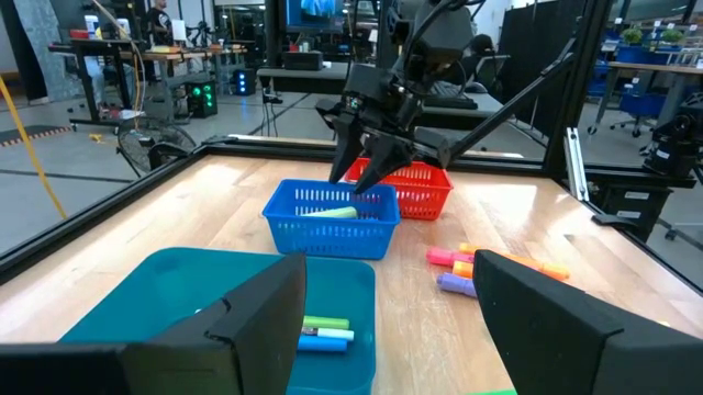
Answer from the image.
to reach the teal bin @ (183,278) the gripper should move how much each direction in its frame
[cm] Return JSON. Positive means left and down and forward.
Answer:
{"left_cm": 16.2, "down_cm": 11.6, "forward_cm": 17.5}
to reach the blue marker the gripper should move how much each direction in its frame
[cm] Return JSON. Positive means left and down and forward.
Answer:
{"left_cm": 4.6, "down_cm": 15.3, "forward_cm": 13.6}
